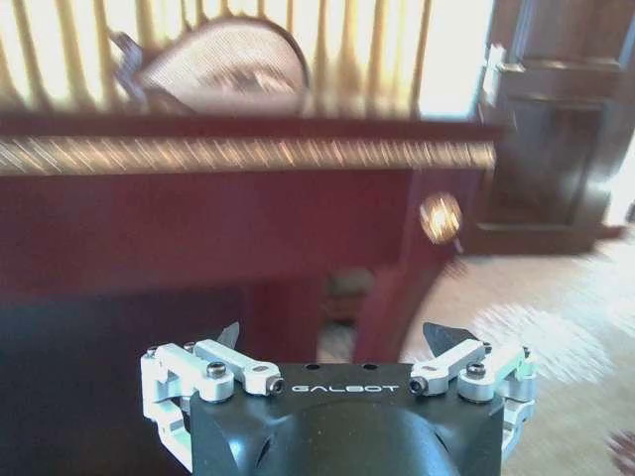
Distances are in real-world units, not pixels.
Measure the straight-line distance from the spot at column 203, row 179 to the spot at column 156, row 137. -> roughly 5.5cm
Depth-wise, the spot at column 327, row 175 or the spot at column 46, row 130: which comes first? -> The spot at column 46, row 130 is in front.
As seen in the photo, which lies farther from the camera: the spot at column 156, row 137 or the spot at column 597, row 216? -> The spot at column 597, row 216 is deeper.
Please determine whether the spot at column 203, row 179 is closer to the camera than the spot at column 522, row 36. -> yep
